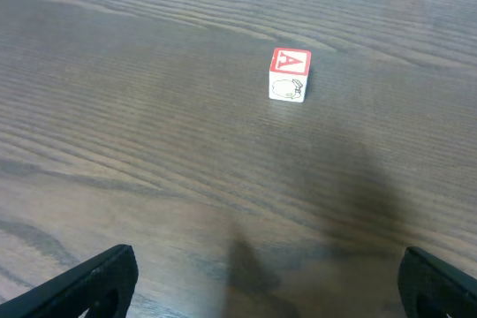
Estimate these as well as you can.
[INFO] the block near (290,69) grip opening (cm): 3.0
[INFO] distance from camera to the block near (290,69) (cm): 22.4
